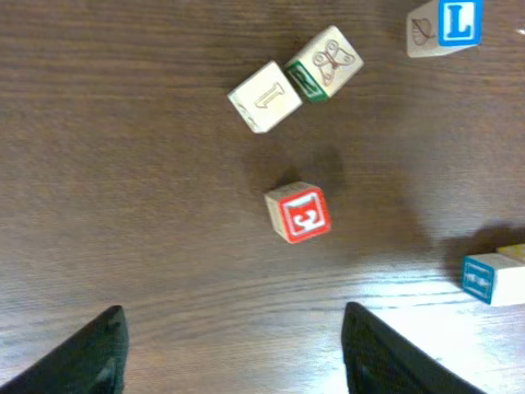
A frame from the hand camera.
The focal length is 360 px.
do i go right to grab the red-faced cube near (295,201)? Write 1 for yes and 0 for no.

1

do i go right to grab the butterfly cube near (325,65)? Write 1 for yes and 0 for no.

1

how far do the fingers have to go forward to get to the red-faced cube near (295,201)

Approximately 12.9 centimetres.

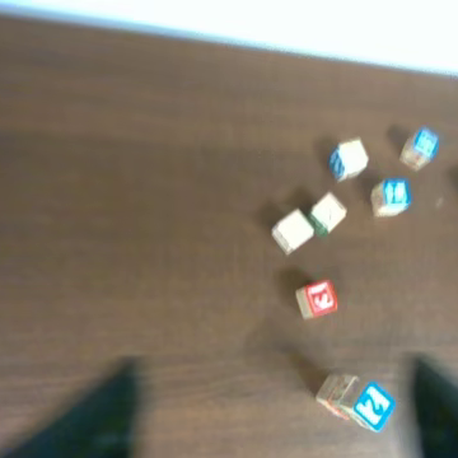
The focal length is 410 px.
do i go right to grab the red-faced cube near (317,298)? Write 1 for yes and 0 for no.

1

do i go right to grab the butterfly cube near (393,191)? Write 1 for yes and 0 for no.

1

how far do the fingers have to go forward to get to the butterfly cube near (393,191)

Approximately 38.3 centimetres.

